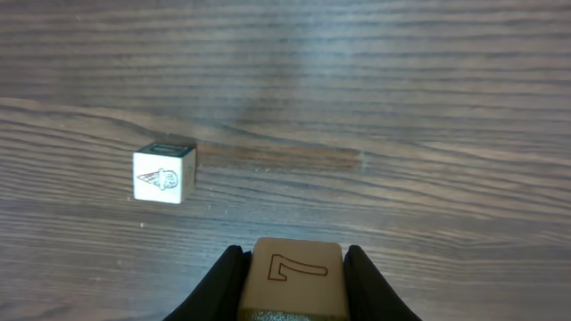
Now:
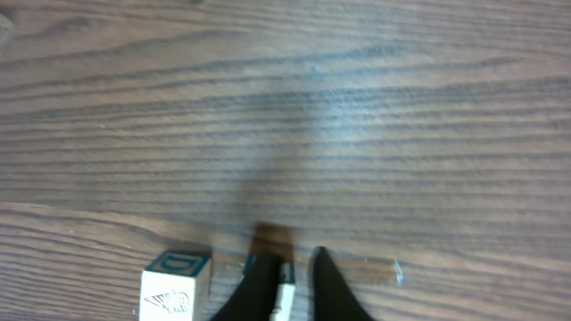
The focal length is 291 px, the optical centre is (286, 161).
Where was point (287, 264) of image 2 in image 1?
[265, 153]
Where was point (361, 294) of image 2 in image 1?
[330, 180]
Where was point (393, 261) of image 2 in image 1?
[358, 152]
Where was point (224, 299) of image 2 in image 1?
[209, 186]
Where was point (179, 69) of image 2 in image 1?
out of view
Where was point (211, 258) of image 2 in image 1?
[195, 148]
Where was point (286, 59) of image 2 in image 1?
out of view
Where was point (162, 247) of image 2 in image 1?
[149, 140]
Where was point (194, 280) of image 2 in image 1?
[180, 160]
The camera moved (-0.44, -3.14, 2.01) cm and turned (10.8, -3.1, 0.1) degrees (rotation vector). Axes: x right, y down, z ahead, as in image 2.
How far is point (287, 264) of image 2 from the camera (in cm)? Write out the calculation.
Same point in image 1: (265, 153)
Lens distortion: small
With the camera's turn undone = (265, 153) rotated by (-10.8, 3.1, -0.1) degrees = (281, 208)
Shift in y = 208 - 264 = -56 px
Pixels from centre = 208 - 161 = 47 px
Depth = (focal length * move down - pixels from centre * move ahead) / shift = (291 * (-3.14) - 47 * 2.01) / (-56) = (-913.74 - 94.47) / (-56) = -1008.21 / (-56) = 18.0 cm
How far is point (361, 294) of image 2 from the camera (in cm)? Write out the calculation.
Same point in image 1: (330, 180)
Lens distortion: small
With the camera's turn undone = (330, 180) rotated by (-10.8, 3.1, -0.1) degrees = (348, 237)
Shift in y = 237 - 294 = -57 px
Pixels from centre = 237 - 161 = 76 px
Depth = (focal length * move down - pixels from centre * move ahead) / shift = (291 * (-3.14) - 76 * 2.01) / (-57) = (-913.74 - 152.76) / (-57) = -1066.5 / (-57) = 18.7 cm
